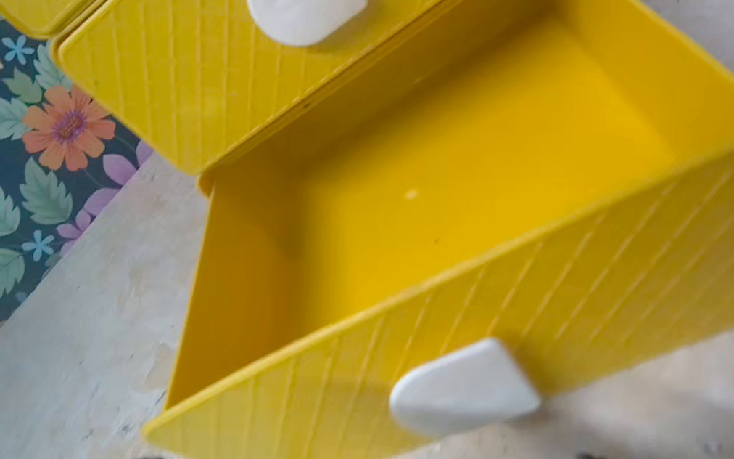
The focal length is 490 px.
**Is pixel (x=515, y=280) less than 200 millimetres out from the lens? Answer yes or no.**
Yes

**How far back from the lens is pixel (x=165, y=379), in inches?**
10.9 inches

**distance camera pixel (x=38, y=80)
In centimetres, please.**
55.7 centimetres

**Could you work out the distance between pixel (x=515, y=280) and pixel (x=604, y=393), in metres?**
0.059 metres

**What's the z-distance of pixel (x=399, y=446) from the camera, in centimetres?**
16.9 centimetres

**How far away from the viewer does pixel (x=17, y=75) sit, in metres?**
0.543 metres

